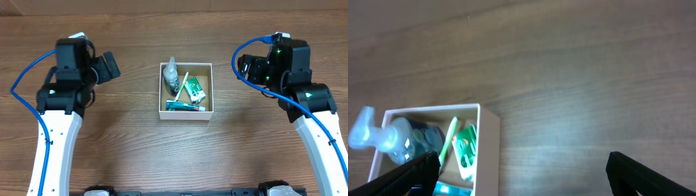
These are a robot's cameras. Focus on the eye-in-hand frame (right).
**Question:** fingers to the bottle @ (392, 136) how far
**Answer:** around 262 mm

